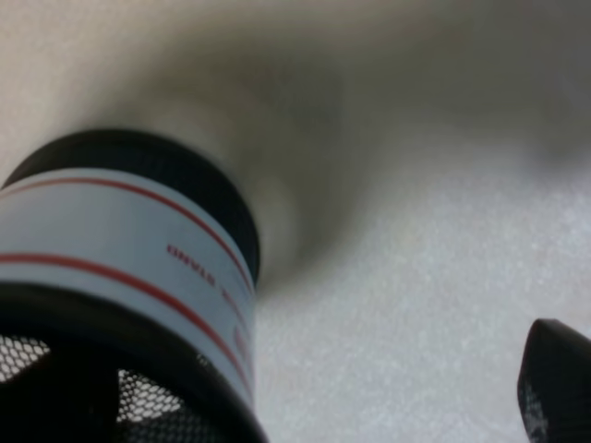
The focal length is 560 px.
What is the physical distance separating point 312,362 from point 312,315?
21 mm

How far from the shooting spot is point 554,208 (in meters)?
0.18

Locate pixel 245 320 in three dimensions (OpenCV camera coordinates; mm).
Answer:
(-12, 24, 132)

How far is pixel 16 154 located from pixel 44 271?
0.08 metres

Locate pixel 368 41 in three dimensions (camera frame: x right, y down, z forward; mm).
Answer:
(21, -50, 158)

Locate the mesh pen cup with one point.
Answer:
[121, 244]

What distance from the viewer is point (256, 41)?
156 millimetres

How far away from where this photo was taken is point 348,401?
0.21m

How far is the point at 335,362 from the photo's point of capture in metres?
0.21

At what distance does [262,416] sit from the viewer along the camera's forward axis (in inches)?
8.43

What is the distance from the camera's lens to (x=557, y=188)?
181 millimetres

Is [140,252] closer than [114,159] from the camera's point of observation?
Yes

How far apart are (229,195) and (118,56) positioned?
49 millimetres

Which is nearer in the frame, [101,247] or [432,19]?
[101,247]

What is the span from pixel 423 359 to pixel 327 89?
10.7 centimetres

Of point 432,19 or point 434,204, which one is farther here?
point 434,204

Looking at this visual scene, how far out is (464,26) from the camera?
0.16m

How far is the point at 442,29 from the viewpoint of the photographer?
0.519 ft
